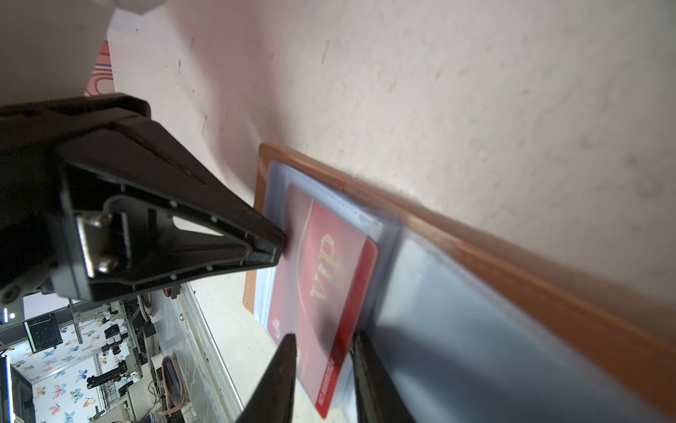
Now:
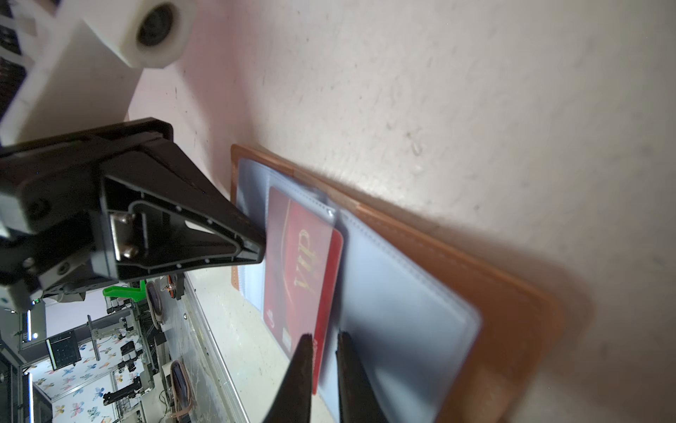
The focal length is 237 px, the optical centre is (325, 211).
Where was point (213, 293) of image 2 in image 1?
[219, 301]
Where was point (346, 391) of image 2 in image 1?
on the gripper
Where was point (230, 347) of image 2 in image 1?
[237, 361]
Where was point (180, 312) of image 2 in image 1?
[175, 312]
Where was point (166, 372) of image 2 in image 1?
[156, 365]
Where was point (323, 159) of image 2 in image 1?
[427, 178]
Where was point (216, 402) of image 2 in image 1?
[216, 409]
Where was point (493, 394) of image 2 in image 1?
out of view
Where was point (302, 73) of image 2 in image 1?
[410, 47]
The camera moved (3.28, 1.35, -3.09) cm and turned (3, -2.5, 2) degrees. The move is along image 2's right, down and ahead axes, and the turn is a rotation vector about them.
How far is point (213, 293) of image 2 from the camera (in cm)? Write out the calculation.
Same point in image 1: (219, 301)
Lens distortion: small
Without the rotation = (219, 301) rotated by (-3, 2.5, -2) degrees = (232, 317)
Shift in y = 317 − 293 = 24 px
Pixels from centre = 317 − 211 = 106 px
Depth = (focal length × move down − pixels from centre × move ahead) / shift = (237 × 1.35 − 106 × (-3.09)) / 24 = (319.95 − (-327.54)) / 24 = 647.49 / 24 = 27.0 cm
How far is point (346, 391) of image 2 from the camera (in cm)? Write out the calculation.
Same point in image 1: it moves with the camera, so can't triangulate
Estimated depth ≈ 6.6 cm
